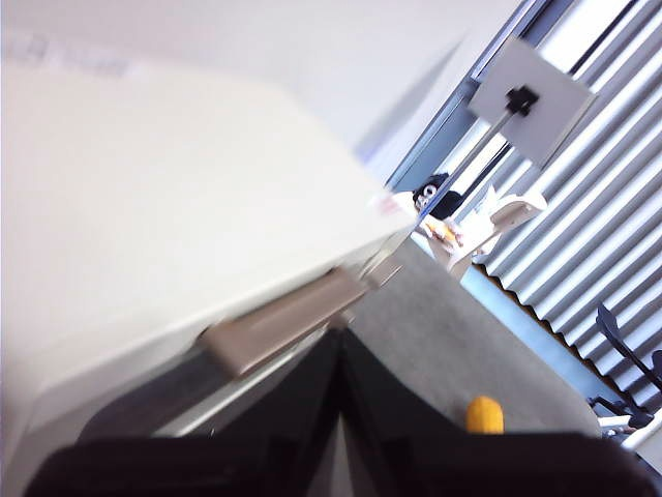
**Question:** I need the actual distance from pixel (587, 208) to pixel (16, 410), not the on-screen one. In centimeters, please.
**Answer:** About 363.1 cm, straight-line.

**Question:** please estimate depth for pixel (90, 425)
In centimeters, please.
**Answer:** Roughly 20.1 cm from the viewpoint.

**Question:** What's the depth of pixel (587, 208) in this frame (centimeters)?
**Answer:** It's about 327.0 cm away.

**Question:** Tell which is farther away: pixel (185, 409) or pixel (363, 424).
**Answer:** Pixel (185, 409), by depth.

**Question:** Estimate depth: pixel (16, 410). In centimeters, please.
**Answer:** Close to 14.3 cm.

